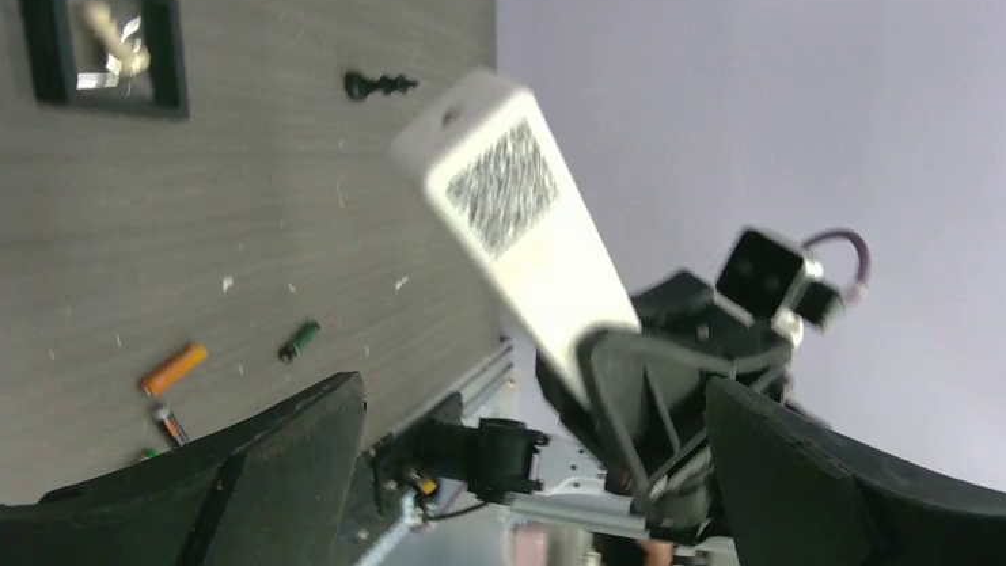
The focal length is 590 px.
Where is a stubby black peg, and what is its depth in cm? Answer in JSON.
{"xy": [388, 84], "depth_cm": 50.5}
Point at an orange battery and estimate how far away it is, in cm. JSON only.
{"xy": [177, 367], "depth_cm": 35.8}
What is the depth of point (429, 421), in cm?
68.4
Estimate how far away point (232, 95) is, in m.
0.40
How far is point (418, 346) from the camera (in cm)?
67.4
